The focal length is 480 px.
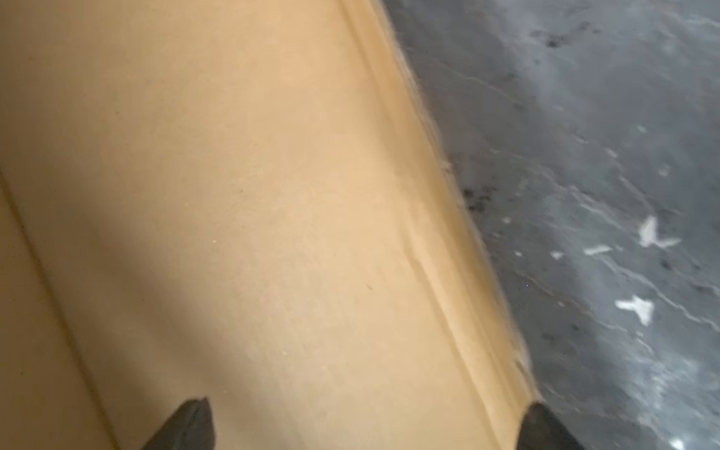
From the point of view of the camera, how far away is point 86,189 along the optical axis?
19.3cm

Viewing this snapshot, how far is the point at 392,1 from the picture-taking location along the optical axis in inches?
6.22

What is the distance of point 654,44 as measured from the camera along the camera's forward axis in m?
0.147

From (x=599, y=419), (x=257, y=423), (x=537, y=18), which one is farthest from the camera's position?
(x=257, y=423)

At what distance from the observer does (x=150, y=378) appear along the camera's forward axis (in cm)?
20.4

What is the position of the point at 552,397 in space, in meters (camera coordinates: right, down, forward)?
(0.068, 0.055, 0.178)

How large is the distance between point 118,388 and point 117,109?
107 millimetres

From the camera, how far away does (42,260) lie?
0.203 m

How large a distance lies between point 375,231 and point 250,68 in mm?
73

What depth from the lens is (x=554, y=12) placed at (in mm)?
150

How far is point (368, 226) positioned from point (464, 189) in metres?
0.037

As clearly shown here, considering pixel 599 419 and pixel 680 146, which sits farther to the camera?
pixel 599 419

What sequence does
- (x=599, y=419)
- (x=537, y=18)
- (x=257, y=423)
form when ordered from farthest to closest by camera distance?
(x=257, y=423), (x=599, y=419), (x=537, y=18)

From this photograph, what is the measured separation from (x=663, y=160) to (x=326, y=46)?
0.393 feet

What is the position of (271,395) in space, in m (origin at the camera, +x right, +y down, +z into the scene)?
(-0.035, 0.060, 0.197)

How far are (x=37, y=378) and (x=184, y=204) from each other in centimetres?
8.1

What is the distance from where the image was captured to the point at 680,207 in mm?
157

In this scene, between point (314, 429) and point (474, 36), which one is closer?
point (474, 36)

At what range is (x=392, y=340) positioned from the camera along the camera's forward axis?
0.184 meters

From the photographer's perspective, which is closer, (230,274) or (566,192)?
(566,192)

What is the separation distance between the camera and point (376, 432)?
192mm

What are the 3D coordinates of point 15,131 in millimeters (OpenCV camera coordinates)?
(-142, -37, 194)

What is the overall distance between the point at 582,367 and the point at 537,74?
3.80 inches
